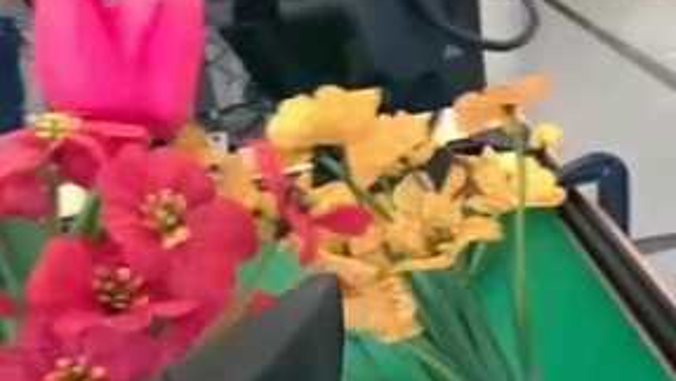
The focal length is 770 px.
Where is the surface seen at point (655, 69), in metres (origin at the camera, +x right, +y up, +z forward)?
(1.375, 0.526, 3.124)

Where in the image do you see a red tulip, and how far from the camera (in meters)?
(121, 31), 0.198 meters

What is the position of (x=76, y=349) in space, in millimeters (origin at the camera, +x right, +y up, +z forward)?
(-46, -28, 144)

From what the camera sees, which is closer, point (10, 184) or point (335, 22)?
point (10, 184)

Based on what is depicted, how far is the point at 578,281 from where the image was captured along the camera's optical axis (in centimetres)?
56.2

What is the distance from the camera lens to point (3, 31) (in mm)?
2167

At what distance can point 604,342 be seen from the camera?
1.641ft

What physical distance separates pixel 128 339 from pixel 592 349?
41.5 cm

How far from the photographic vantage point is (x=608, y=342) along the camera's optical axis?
499mm

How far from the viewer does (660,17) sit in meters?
3.661

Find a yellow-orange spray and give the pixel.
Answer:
[401,186]

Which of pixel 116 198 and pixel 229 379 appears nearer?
pixel 229 379

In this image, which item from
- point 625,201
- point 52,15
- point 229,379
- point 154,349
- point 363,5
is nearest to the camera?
point 229,379

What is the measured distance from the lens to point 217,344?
0.082 m

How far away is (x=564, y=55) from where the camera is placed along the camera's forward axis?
342.5 cm

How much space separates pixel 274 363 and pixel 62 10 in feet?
0.464

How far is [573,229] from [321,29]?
1.094 ft

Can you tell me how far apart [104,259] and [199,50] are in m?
0.078

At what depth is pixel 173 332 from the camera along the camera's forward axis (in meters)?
0.151
